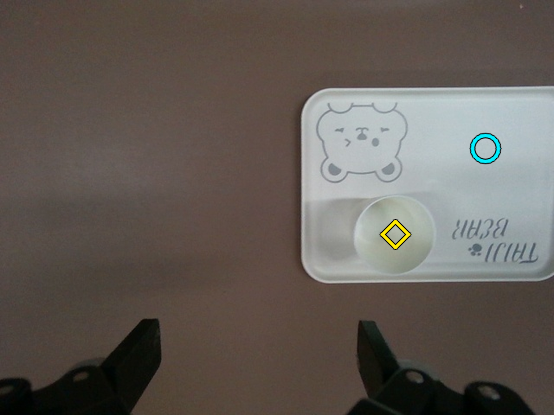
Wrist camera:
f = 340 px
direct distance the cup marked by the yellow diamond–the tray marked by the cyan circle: 143 mm.
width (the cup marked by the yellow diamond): 94 mm.
